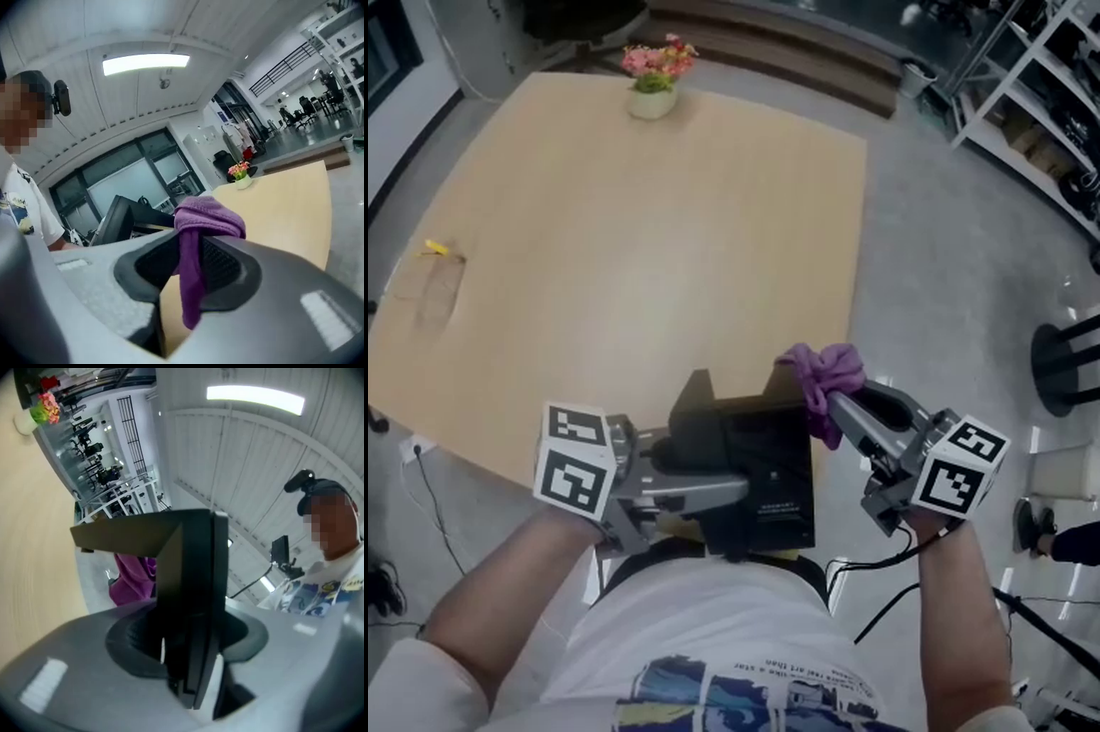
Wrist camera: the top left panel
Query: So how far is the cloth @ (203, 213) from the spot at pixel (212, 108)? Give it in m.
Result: Somewhere around 4.26 m.
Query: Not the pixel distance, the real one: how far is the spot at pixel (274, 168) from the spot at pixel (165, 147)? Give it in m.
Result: Estimated: 2.62 m.
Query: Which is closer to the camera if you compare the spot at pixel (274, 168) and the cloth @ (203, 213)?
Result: The cloth @ (203, 213) is closest.
